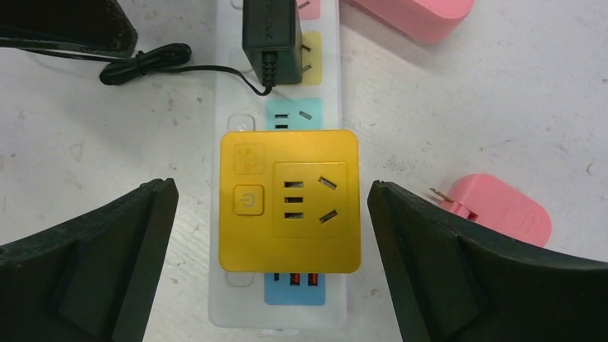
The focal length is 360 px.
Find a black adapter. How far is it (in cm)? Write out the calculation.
Pixel: (272, 39)
Edges: (242, 36), (301, 35)
Apparent span = sqrt((301 - 242)^2 + (36 - 35)^2) = 59 px
Physical span ≈ 2.8 cm
Depth = focal length * physical span / apparent span = 360 * 2.8 / 59 = 17.1 cm
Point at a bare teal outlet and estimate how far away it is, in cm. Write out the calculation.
Pixel: (292, 113)
Edges: (265, 114), (322, 113)
Apparent span = sqrt((322 - 265)^2 + (114 - 113)^2) = 57 px
Physical span ≈ 3.3 cm
Depth = focal length * physical span / apparent span = 360 * 3.3 / 57 = 20.8 cm
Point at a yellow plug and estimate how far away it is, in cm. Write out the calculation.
Pixel: (289, 170)
Edges: (289, 132), (289, 272)
Apparent span = 272 - 132 = 140 px
Physical span ≈ 5.8 cm
Depth = focal length * physical span / apparent span = 360 * 5.8 / 140 = 14.9 cm
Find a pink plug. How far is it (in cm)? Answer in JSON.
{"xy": [481, 200], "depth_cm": 21.2}
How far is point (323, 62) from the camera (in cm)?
21.7
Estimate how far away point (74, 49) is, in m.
0.143
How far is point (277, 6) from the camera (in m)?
0.172
